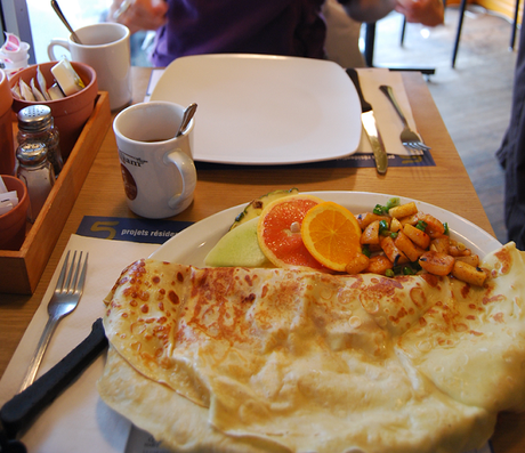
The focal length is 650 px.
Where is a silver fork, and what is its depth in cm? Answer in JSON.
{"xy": [58, 308], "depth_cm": 55.1}
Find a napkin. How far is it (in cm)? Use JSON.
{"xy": [386, 110], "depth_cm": 78.5}
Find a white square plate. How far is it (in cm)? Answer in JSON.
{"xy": [265, 108], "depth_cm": 77.4}
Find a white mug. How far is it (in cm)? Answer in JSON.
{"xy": [155, 159], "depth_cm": 59.4}
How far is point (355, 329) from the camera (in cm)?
51.8
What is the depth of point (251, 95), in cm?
79.5
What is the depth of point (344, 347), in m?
0.516
